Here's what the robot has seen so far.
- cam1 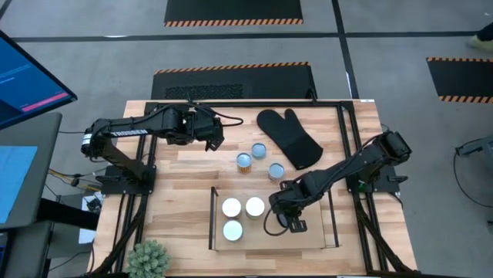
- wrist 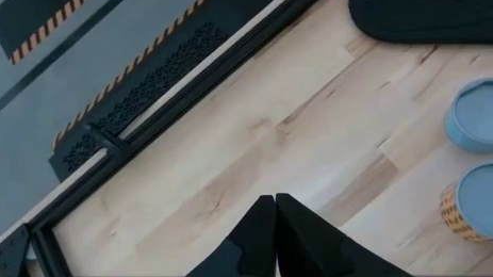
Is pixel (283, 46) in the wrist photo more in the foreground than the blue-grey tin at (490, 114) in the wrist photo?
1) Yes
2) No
2) No
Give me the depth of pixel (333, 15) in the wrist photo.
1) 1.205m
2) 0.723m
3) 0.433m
3) 0.433m
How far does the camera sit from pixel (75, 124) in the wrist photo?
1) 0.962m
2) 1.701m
2) 1.701m
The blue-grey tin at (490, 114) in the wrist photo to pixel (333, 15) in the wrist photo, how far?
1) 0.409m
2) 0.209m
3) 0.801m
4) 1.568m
2) 0.209m
